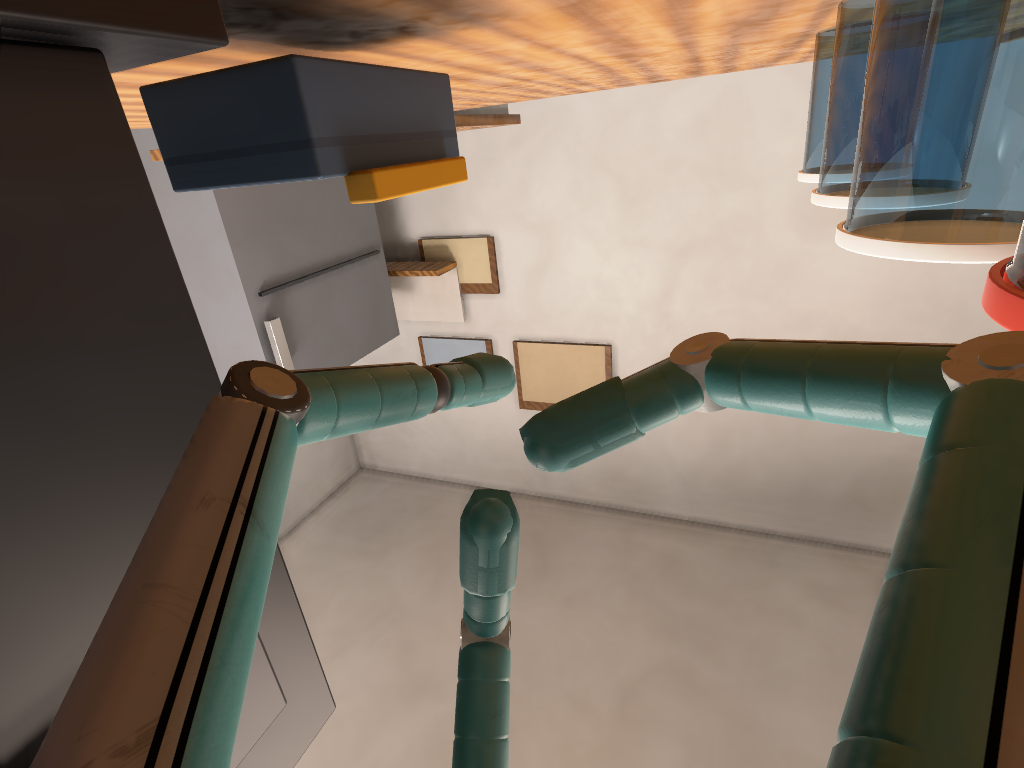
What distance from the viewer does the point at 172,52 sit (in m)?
0.177

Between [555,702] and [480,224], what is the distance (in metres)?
2.220

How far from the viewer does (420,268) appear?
2.813 metres

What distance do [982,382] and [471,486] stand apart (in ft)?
11.756

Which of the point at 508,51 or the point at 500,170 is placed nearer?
the point at 508,51

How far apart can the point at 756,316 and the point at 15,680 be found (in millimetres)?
2652

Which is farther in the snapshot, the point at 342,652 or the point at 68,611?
the point at 342,652

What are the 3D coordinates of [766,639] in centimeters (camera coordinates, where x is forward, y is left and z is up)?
(231.7, -109.8, -110.3)

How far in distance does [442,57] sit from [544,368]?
2.536m

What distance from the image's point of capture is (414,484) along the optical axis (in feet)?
12.013

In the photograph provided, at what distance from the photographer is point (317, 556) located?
3094 mm

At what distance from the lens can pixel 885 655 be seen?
51 mm

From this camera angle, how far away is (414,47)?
38.6 centimetres

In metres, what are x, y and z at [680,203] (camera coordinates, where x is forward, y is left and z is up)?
(2.376, -0.746, 0.799)

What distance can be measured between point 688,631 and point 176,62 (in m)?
2.628

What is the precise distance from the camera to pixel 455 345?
3.123m

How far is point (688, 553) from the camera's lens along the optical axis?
2.823m

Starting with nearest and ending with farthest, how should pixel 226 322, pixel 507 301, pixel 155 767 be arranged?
pixel 155 767, pixel 226 322, pixel 507 301

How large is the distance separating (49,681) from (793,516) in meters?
3.147

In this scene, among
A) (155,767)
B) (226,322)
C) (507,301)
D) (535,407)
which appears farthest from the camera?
(535,407)

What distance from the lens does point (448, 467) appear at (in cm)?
359.7

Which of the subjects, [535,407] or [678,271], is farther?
[535,407]

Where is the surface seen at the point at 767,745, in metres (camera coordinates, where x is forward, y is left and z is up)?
(1.929, -0.918, -1.299)
